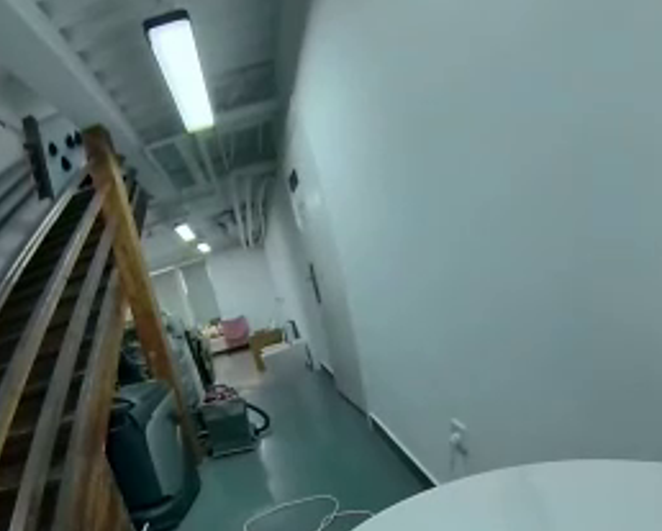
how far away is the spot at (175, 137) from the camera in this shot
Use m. 2.978 m
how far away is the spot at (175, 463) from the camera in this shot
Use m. 1.693 m
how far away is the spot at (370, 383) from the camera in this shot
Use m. 2.332 m
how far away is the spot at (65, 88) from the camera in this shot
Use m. 1.793 m
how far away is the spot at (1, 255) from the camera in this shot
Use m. 2.741 m
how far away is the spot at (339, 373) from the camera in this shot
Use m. 3.123 m
